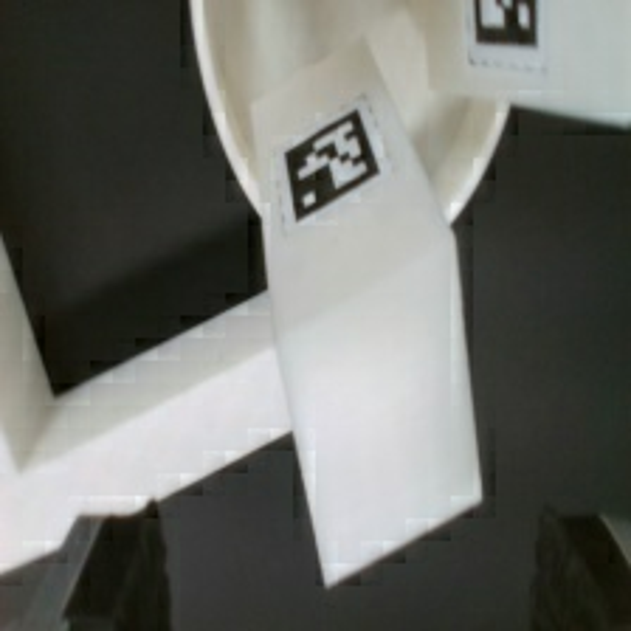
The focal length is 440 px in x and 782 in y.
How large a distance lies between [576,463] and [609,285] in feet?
0.172

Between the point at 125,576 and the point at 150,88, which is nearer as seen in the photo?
the point at 125,576

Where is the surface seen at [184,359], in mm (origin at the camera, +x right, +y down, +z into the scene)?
(-49, 10, 163)

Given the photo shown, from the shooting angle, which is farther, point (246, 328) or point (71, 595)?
point (246, 328)

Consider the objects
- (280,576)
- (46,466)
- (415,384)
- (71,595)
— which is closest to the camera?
(71,595)

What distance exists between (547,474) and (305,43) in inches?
6.49

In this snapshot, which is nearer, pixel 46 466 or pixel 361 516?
pixel 361 516

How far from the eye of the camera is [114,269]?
167mm

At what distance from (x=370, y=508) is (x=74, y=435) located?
0.114 m

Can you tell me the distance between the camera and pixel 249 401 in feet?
0.501

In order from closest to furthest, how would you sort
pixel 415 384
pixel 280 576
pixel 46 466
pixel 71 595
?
pixel 71 595 < pixel 415 384 < pixel 46 466 < pixel 280 576

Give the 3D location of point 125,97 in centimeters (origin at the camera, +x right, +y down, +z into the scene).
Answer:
(-6.7, -4.2, 15.5)

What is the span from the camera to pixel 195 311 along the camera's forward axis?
0.175 metres

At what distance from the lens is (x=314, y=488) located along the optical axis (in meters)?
0.089

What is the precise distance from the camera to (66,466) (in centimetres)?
14.9

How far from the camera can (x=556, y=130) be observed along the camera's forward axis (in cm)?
18.0

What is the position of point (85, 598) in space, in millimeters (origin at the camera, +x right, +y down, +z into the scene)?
(-34, 24, 65)

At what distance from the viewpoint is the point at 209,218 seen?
0.168 meters

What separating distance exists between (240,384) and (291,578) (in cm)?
8.4

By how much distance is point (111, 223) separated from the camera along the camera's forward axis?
0.163 m

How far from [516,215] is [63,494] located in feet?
0.595

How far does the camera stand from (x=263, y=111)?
12.8 cm

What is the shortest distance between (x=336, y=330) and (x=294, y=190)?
0.099 ft
